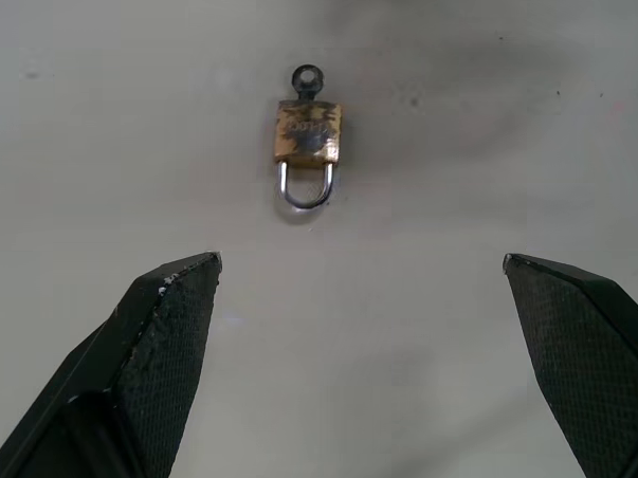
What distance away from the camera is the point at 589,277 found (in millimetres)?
77

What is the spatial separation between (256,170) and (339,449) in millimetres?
88

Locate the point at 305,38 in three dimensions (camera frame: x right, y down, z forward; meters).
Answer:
(-0.005, -0.069, 0.142)

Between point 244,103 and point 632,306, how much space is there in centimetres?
11.9

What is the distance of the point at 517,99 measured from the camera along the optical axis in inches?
5.36

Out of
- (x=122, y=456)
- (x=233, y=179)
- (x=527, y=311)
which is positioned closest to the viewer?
(x=122, y=456)

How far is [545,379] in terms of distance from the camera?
8.4cm

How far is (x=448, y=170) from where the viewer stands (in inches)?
5.20

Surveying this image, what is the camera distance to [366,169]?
13.3cm

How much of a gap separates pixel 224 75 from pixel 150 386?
0.355ft

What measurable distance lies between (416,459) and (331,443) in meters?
0.024

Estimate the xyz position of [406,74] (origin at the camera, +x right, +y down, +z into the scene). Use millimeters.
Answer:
(29, -55, 138)

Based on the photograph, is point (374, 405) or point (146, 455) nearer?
point (146, 455)

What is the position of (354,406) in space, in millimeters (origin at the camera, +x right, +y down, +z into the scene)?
(10, 48, 119)

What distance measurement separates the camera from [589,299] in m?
0.071

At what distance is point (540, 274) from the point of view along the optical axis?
87 mm

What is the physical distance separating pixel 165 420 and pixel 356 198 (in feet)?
0.277

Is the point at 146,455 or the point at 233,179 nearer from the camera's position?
the point at 146,455

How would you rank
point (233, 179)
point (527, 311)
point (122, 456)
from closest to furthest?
1. point (122, 456)
2. point (527, 311)
3. point (233, 179)

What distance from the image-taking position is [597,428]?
0.068 metres

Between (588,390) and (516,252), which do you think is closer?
(588,390)

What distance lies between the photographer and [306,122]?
0.440 feet
